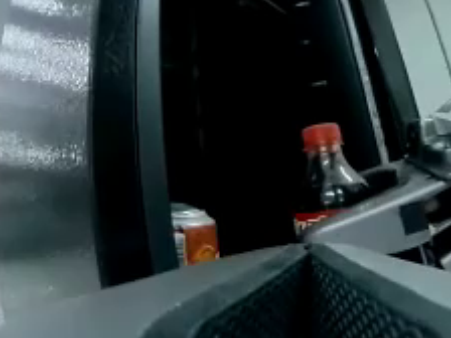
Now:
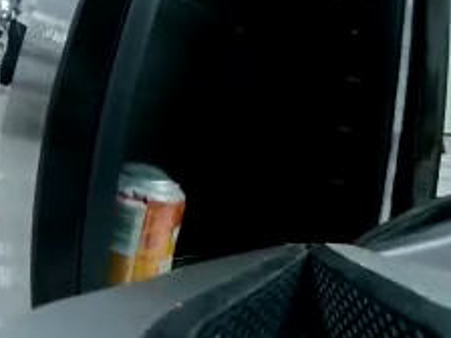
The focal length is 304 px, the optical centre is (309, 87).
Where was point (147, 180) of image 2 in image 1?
[176, 212]
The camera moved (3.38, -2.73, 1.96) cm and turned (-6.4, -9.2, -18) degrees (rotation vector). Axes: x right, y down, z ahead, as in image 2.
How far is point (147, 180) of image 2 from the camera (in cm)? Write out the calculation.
In image 1: (176, 212)
Lens distortion: too large to triangulate
Depth ≈ 19.6 cm
